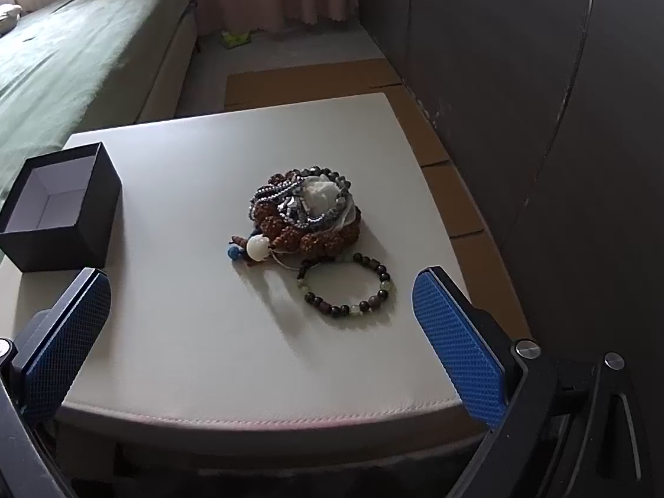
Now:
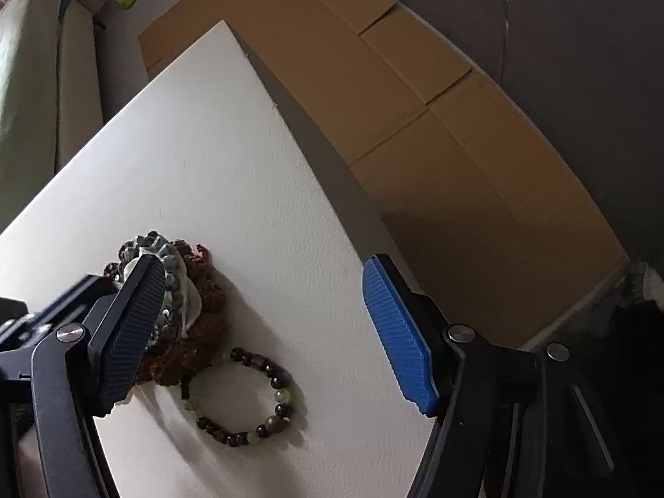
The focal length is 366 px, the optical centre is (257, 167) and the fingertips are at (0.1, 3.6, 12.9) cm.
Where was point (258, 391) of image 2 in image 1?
[366, 283]
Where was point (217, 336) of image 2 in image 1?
[353, 239]
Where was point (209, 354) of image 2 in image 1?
[343, 248]
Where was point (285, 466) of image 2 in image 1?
[370, 337]
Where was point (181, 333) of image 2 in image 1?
[338, 226]
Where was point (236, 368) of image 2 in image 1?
[351, 267]
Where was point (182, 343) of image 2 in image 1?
[334, 233]
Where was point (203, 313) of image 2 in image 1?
[356, 220]
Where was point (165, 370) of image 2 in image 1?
[313, 245]
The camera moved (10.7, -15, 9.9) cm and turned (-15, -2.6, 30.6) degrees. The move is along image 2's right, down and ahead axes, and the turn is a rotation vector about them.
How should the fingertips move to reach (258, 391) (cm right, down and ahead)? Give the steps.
Match in image 1: (366, 283)
Lens distortion: too large to triangulate
Depth by eye: about 16.3 cm
Right of the camera: about 0.0 cm
Down from the camera: about 11.5 cm
From the fingertips = (right, down, depth) - fingertips = (0.0, 11.5, 16.3) - (0.1, 3.6, 12.9) = (-0.1, 7.9, 3.4) cm
Would the fingertips close on that exact spot? no
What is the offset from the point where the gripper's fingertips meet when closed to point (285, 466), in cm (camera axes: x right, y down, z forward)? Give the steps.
Match in image 1: (370, 337)
Lens distortion: too large to triangulate
Depth by eye: about 13.7 cm
Right of the camera: about 1.4 cm
Down from the camera: about 14.9 cm
From the fingertips = (right, down, depth) - fingertips = (1.4, 14.9, 13.7) - (0.1, 3.6, 12.9) = (1.3, 11.3, 0.8) cm
Would the fingertips close on that exact spot? no
